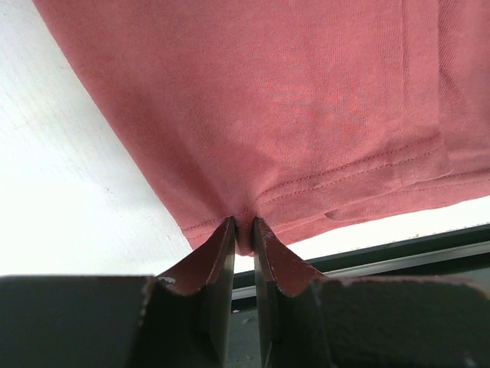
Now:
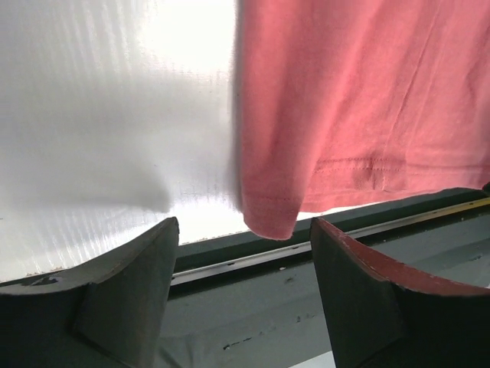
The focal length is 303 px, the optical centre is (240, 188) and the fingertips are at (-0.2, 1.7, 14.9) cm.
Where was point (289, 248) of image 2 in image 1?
[244, 289]
